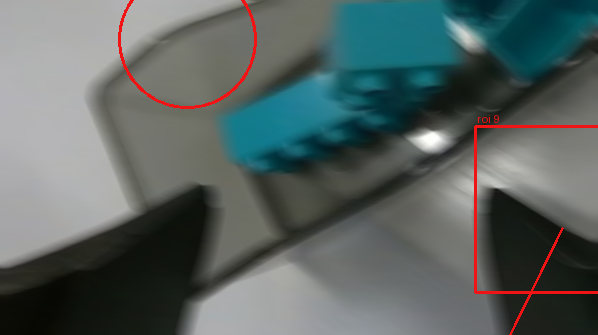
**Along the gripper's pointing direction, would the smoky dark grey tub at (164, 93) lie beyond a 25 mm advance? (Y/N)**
Y

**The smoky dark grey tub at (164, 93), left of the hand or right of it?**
left

